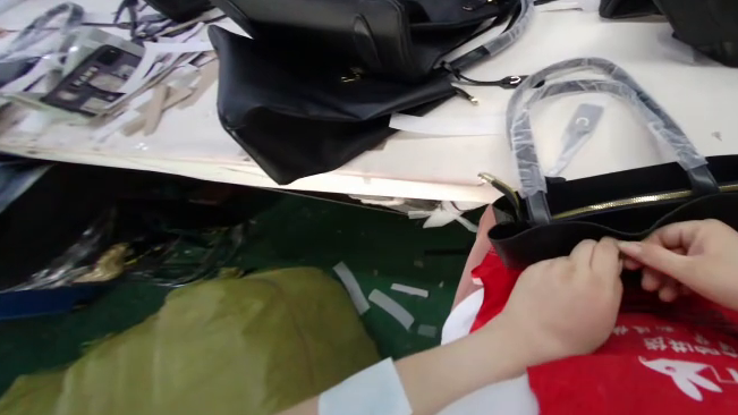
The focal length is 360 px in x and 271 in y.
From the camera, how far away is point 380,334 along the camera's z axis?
4.000ft

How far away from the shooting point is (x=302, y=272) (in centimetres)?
125.1

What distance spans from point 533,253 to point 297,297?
2.902 feet

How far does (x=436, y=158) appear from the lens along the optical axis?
0.452m

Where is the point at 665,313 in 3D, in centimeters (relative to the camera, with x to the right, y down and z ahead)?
(27.1, 14.3, 31.0)

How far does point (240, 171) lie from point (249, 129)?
12.86 inches

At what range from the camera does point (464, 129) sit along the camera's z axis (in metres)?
0.443

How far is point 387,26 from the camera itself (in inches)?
14.89

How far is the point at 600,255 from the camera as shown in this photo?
269mm

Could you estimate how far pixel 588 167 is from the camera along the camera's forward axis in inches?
13.30

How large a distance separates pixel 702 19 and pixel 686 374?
1.354 ft

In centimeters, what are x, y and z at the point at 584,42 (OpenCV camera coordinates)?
(27.4, -28.8, 37.6)

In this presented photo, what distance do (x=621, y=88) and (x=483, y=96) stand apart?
0.599 feet

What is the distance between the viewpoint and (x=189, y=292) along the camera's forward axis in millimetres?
1137

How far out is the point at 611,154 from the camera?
0.331 m

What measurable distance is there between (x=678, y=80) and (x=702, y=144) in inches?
4.55

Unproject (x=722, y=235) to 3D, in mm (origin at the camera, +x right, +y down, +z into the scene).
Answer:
(255, 41, 214)
